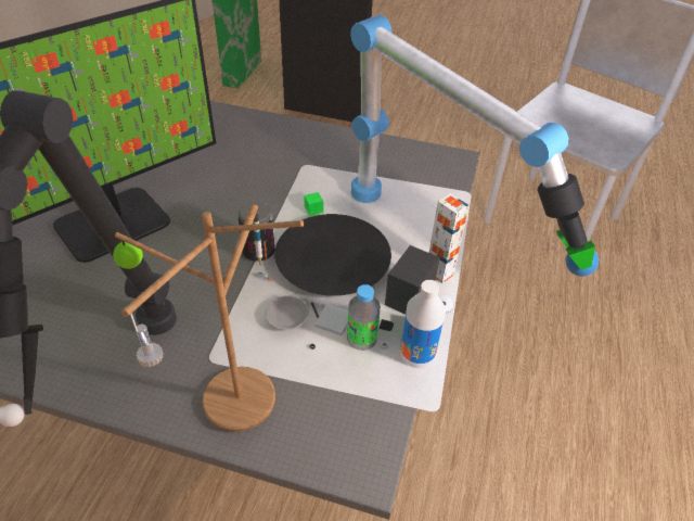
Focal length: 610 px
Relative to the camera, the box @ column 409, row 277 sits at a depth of 3.8 ft.
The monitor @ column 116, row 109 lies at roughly 4.0 ft from the camera.
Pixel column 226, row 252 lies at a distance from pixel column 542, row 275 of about 4.4 ft.
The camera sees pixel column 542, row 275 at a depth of 7.4 ft.
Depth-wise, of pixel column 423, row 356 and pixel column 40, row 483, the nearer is pixel column 423, row 356.
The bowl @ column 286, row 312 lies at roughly 4.0 ft from the camera.
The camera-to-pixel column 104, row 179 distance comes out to 4.3 ft.
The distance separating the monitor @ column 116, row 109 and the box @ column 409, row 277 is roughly 2.2 ft.
